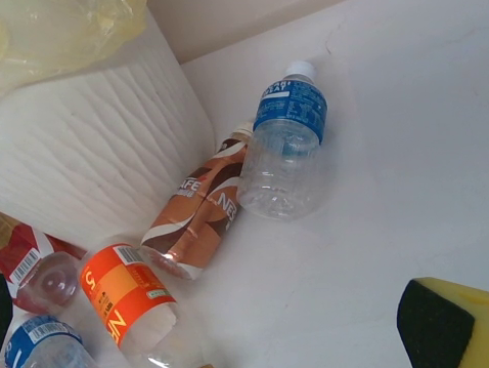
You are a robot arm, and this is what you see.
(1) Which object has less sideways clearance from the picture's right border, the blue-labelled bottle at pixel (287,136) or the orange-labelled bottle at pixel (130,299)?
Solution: the blue-labelled bottle
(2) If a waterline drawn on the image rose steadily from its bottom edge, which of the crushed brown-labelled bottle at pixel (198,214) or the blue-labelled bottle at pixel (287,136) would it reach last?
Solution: the blue-labelled bottle
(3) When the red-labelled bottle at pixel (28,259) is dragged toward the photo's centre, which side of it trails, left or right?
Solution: left
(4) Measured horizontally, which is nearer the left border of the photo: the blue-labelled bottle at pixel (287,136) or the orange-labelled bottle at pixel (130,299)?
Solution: the orange-labelled bottle
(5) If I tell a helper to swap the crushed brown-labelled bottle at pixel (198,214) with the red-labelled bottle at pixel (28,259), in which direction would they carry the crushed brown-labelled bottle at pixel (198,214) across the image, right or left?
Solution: left
